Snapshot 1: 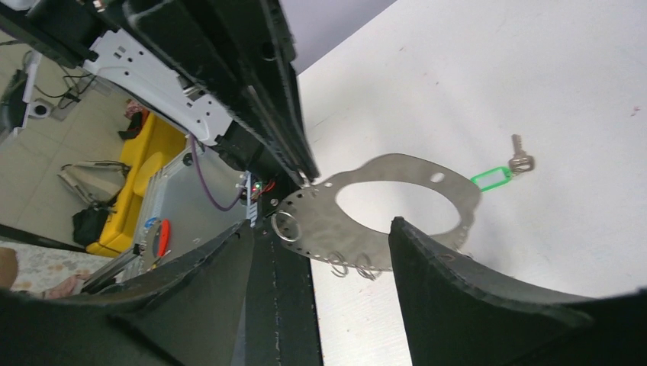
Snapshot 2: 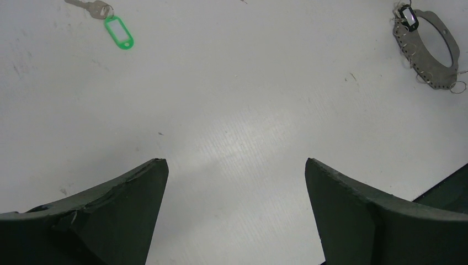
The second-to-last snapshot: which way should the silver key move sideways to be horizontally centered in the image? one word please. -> left
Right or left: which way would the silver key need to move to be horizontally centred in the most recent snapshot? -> right
